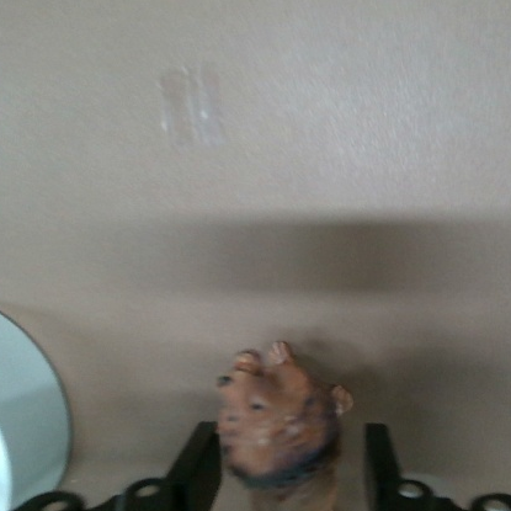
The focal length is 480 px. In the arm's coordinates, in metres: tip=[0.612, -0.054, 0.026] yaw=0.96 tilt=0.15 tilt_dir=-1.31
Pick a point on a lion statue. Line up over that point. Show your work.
Lion statue: pixel (278, 419)
Where the gripper would land: (291, 449)
Error right in the picture ≈ 0.003 m
Error up in the picture ≈ 0.031 m
Picture right, in the arm's axes = (cos(yaw), sin(yaw)) = (cos(0.96), sin(0.96)) = (0.574, 0.819)
Picture up, in the arm's axes = (-sin(yaw), cos(yaw)) = (-0.819, 0.574)
Move = error right × picture right + error up × picture up = 0.003 × (0.574, 0.819) + 0.031 × (-0.819, 0.574) = (-0.024, 0.020) m
New position = tip + move = (0.612, -0.054) + (-0.024, 0.020) = (0.588, -0.034) m
Distance to move = √((-0.024)² + 0.020²) = 0.031 m
Lined up to begin with (within 0.02 m)? 0.031 ≥ 0.02, so no
